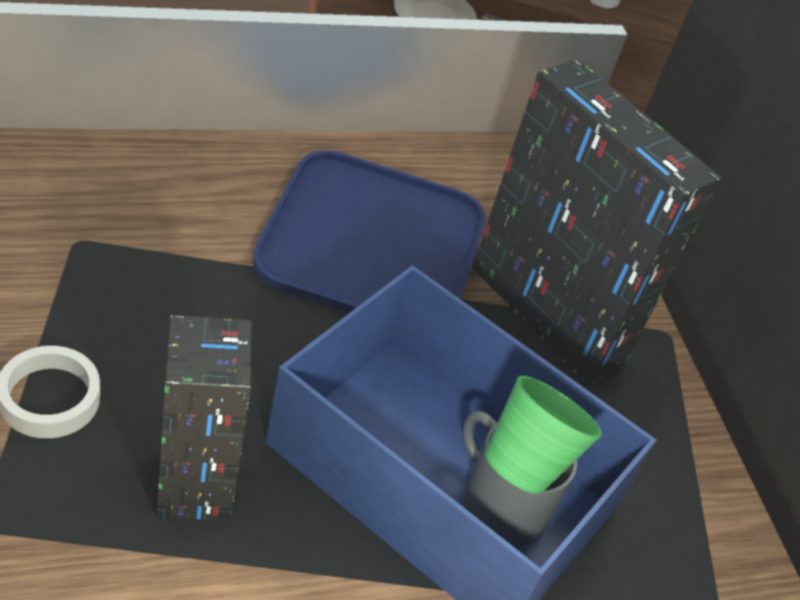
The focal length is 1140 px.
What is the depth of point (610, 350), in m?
1.23
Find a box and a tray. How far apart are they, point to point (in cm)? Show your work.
Box: pixel (590, 218), depth: about 116.6 cm
Tray: pixel (364, 231), depth: about 136.1 cm
Offset in the image plane: about 23.8 cm
Depth offset = 136.1 - 116.6 = 19.5 cm
Distance = sqrt(offset in the image plane^2 + depth offset^2) = sqrt(23.8^2 + 19.5^2) = 30.8 cm
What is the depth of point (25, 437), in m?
1.08
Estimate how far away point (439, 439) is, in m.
1.17
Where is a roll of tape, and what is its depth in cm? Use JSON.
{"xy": [55, 421], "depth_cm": 107.3}
